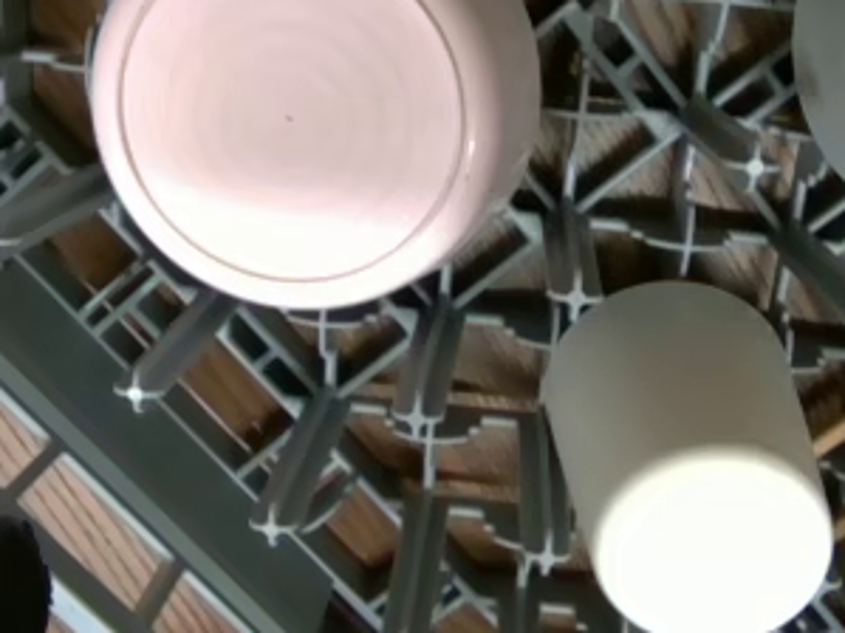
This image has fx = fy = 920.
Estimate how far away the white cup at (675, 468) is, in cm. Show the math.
Real size ≈ 6.0 cm
Endpoints: (575, 499), (807, 429)
Apparent size = √((807 − 575)² + (499 − 429)²) = 242 px
Distance from the camera = focal length × real size / apparent size = 920 × 6.0 / 242 = 22.8 cm
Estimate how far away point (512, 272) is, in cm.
30.9
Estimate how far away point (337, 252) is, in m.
0.219
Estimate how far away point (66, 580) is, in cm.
24.7
